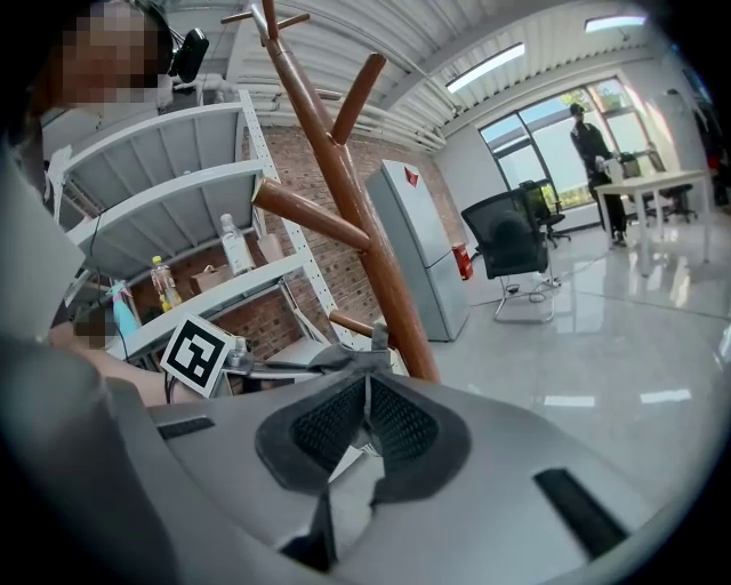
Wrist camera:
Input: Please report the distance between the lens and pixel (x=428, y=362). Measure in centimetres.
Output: Roughly 16.5 centimetres from the viewpoint.
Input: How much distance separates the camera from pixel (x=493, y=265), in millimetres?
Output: 1162 millimetres or so.
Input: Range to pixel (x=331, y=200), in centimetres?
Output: Roughly 149.7 centimetres from the viewpoint.
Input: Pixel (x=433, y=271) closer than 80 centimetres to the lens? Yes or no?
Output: no
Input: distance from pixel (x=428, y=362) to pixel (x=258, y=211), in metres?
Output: roughly 1.055 metres
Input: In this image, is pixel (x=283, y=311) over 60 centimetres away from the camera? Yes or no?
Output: yes
